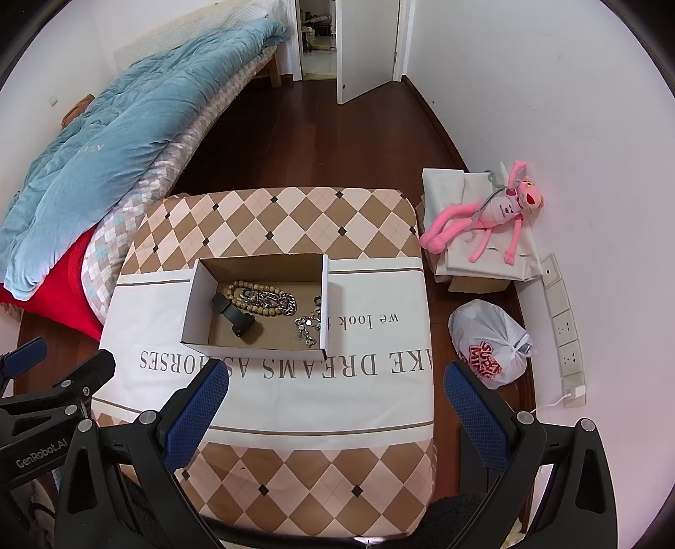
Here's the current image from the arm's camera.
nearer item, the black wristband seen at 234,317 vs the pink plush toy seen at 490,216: The black wristband
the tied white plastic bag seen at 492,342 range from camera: 61cm
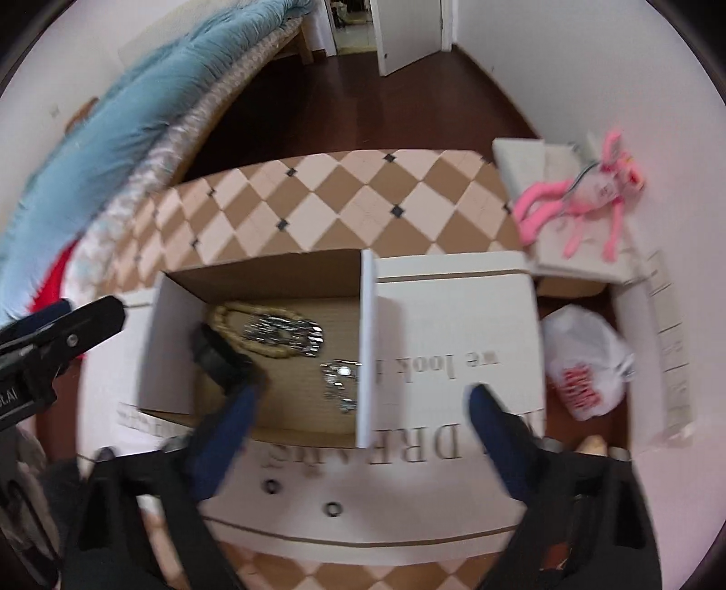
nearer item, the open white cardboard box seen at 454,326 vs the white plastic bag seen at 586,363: The open white cardboard box
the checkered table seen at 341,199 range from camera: 28cm
